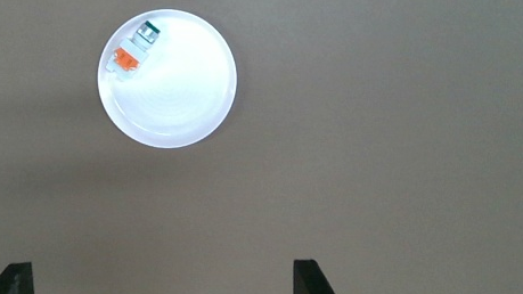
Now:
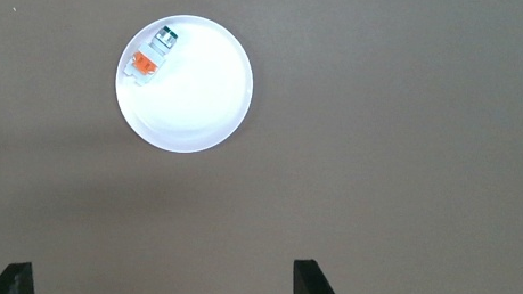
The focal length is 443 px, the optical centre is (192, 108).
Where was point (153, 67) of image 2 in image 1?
[135, 63]
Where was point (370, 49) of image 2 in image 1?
[355, 42]
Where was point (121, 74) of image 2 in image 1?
[103, 71]
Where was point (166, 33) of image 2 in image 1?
[148, 28]
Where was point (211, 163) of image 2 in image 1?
[196, 158]
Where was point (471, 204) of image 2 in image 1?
[452, 194]
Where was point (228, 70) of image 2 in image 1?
[212, 64]
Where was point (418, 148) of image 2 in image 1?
[402, 140]
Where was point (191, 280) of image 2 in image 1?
[178, 272]
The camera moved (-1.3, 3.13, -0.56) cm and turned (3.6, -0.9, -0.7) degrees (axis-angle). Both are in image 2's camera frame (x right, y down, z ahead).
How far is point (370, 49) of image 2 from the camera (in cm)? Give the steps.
Same point in image 1: (355, 42)
Lens distortion: small
With the camera's turn undone = (355, 42) rotated by (-3.6, 0.9, 0.7) degrees = (362, 72)
Parallax in y = 72 − 49 = 23 px
Pixels from centre = 72 − 108 = -36 px
Depth = (focal length × move down − pixels from centre × move ahead) ÷ parallax = (443 × 3.13 − (-36) × (-0.56)) ÷ 23 = (1386.59 − 20.16) ÷ 23 = 1366.43 ÷ 23 = 59.4 cm
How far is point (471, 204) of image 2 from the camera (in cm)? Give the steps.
Same point in image 1: (452, 194)
Lens distortion: small
With the camera's turn undone = (452, 194) rotated by (-3.6, 0.9, 0.7) degrees = (464, 228)
Parallax in y = 228 − 204 = 24 px
Pixels from centre = 228 − 108 = 120 px
Depth = (focal length × move down − pixels from centre × move ahead) ÷ parallax = (443 × 3.13 − 120 × (-0.56)) ÷ 24 = (1386.59 − (-67.2)) ÷ 24 = 1453.79 ÷ 24 = 60.6 cm
